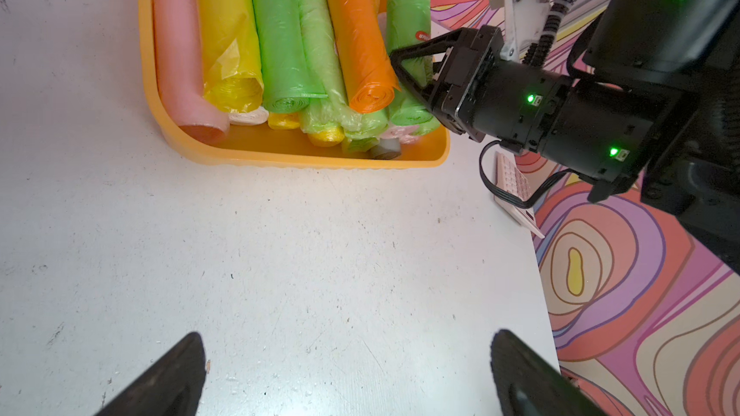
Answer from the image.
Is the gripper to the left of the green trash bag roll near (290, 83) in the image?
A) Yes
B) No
B)
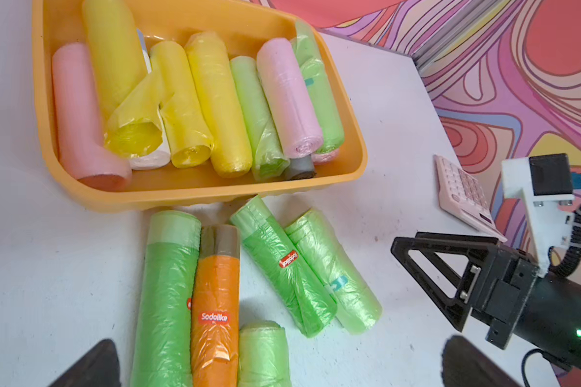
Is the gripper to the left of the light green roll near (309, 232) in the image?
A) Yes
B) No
A)
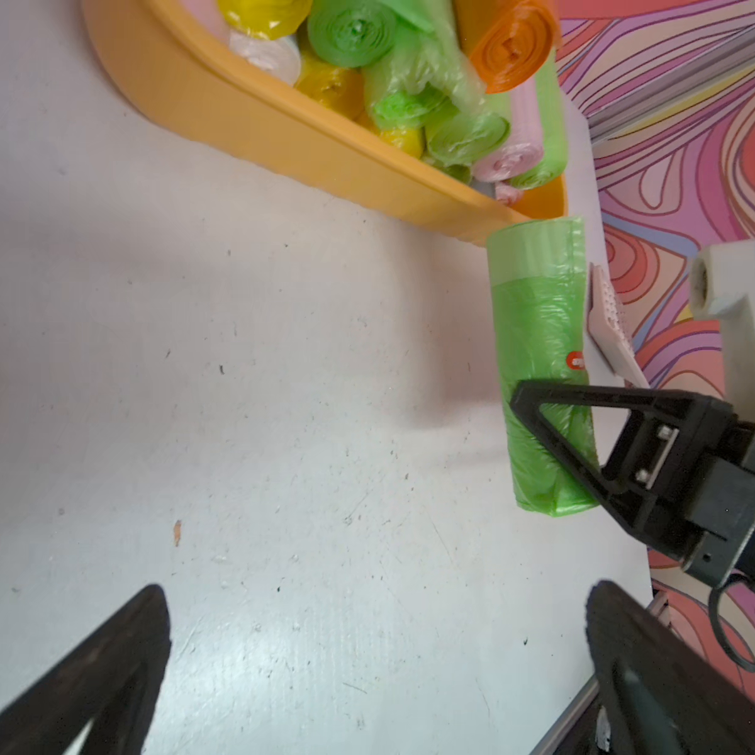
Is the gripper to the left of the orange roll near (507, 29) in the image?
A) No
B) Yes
B)
